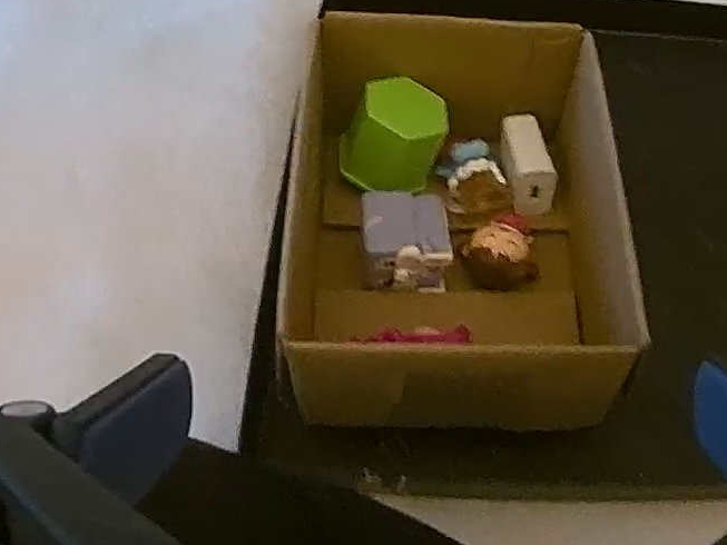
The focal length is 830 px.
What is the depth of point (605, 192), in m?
0.39
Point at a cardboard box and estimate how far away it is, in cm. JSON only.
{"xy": [457, 387], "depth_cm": 34.0}
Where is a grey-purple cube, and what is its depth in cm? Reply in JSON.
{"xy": [406, 235], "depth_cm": 41.2}
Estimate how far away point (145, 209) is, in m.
0.47
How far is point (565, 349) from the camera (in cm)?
32.0
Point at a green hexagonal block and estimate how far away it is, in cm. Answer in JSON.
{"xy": [398, 135], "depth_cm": 43.5}
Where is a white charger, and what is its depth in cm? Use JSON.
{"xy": [529, 162], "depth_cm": 44.6}
